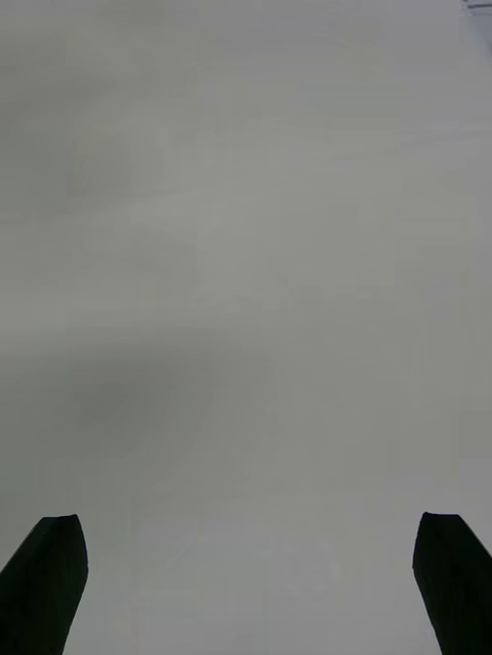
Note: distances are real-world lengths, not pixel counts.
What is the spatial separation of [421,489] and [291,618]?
14.4cm

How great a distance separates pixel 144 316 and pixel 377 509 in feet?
0.841

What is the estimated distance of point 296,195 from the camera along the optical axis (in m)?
0.402

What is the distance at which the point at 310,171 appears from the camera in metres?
0.411

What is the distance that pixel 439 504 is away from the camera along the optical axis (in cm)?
32.7

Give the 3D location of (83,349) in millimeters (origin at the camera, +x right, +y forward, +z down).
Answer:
(-138, 354, 18)

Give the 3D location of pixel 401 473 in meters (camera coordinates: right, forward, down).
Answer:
(0.133, 0.333, 0.120)

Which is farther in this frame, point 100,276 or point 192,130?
point 192,130

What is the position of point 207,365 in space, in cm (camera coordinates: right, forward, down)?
(-2.9, 35.3, 3.2)

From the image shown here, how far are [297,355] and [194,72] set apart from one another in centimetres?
33.6

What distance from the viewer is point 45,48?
0.446 m

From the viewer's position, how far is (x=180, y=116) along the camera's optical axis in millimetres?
425

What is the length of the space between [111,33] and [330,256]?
14.31 inches

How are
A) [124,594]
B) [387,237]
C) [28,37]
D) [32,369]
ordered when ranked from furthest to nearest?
[28,37]
[387,237]
[32,369]
[124,594]

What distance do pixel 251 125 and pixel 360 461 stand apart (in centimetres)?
35.0

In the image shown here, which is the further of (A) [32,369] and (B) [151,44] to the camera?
(B) [151,44]

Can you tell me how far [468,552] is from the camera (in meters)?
0.086

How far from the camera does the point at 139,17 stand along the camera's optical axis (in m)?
0.462

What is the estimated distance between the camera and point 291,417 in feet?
1.126

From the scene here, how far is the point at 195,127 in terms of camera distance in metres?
0.422

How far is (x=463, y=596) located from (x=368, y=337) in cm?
29.5

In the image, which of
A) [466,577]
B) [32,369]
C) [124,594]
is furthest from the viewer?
[32,369]

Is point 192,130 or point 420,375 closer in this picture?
point 420,375
